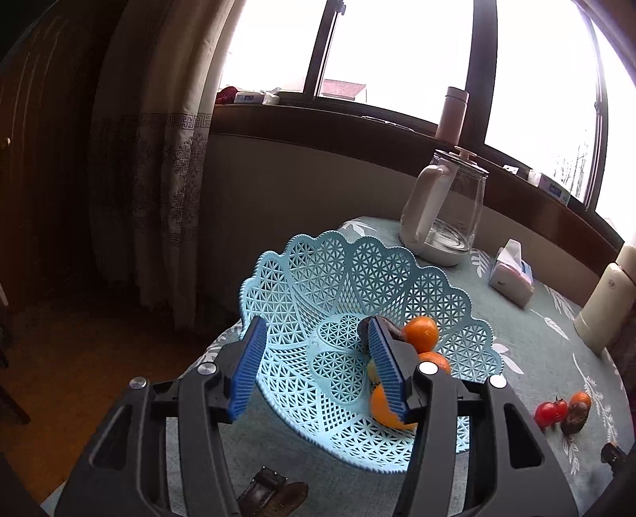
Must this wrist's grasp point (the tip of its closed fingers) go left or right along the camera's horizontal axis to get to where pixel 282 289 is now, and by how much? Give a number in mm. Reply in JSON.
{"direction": "left", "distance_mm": 26}

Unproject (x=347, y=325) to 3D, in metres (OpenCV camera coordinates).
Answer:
(0.029, 0.059, 0.218)

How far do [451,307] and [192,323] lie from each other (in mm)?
1020

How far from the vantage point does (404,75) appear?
0.585 metres

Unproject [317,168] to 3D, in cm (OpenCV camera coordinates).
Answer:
(0.5, -26.0, 65.5)

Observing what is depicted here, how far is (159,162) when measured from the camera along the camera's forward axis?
2.364ft

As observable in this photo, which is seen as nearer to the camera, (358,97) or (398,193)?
(398,193)

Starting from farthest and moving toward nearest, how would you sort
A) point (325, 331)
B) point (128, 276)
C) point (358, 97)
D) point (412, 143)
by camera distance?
point (128, 276)
point (358, 97)
point (412, 143)
point (325, 331)

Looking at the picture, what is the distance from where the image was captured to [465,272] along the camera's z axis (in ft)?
1.293

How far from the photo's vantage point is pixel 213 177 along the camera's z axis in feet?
2.646

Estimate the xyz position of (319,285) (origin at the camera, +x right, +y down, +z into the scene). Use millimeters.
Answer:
(3, 23, 228)

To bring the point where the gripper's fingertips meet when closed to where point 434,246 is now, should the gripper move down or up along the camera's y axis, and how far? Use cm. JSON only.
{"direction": "up", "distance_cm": 5.9}

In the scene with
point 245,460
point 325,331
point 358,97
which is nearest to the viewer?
point 245,460

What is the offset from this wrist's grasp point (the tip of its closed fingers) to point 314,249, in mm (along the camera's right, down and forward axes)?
(-1, -46, 93)

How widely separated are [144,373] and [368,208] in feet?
3.373

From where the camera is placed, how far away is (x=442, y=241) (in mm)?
389

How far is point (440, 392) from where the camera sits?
0.203ft

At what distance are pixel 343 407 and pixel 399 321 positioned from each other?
11.3 cm

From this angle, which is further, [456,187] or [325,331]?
[456,187]

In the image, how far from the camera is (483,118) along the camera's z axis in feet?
1.728

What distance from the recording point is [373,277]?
0.251m

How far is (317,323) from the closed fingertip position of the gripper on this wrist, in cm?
8.4

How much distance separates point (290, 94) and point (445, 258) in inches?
28.11

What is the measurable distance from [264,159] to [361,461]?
76.7 cm

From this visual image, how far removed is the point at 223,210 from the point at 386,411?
852mm

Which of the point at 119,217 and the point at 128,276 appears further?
the point at 128,276

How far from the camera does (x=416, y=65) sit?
552 millimetres
